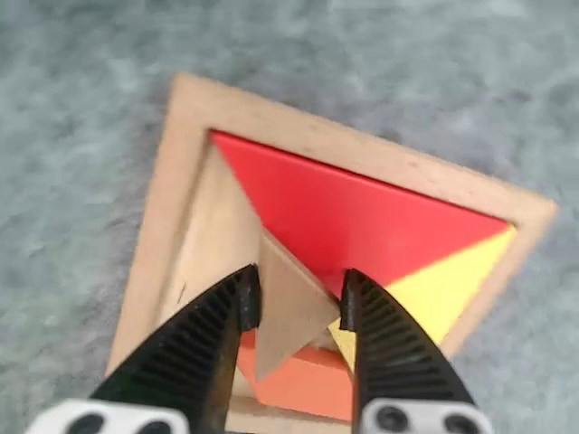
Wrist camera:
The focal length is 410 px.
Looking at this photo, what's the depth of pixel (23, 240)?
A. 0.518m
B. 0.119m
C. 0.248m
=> B
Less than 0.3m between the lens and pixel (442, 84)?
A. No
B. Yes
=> B
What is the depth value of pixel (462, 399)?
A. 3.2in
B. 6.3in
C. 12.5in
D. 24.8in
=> A
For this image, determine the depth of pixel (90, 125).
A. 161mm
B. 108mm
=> B
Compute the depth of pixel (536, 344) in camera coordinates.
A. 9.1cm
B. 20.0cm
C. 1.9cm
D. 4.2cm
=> B
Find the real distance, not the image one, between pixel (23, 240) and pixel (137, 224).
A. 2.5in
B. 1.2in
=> B
